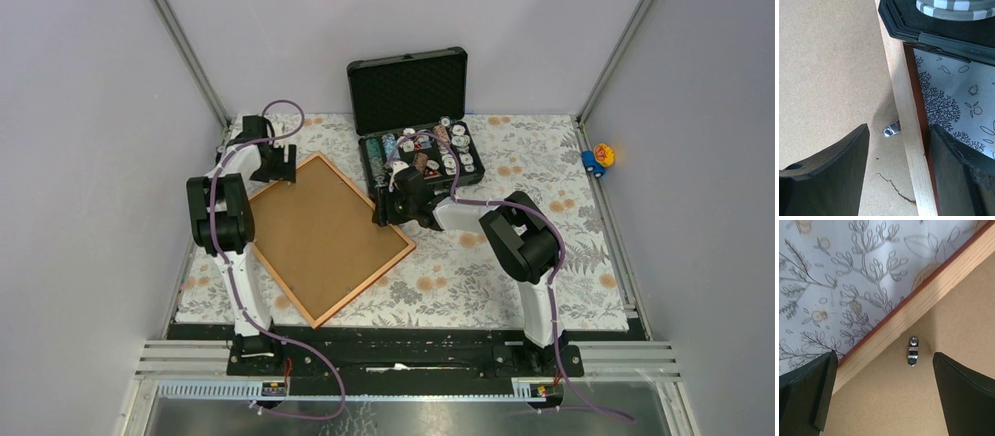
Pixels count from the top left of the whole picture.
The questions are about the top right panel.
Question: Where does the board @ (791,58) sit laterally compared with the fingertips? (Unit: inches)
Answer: The arm's lateral step to align the jaws with the board @ (791,58) is 4.3 in left.

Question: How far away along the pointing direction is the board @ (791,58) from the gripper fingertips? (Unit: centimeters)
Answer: Along the tool axis, the board @ (791,58) sits beyond the tool tip by 8.5 cm.

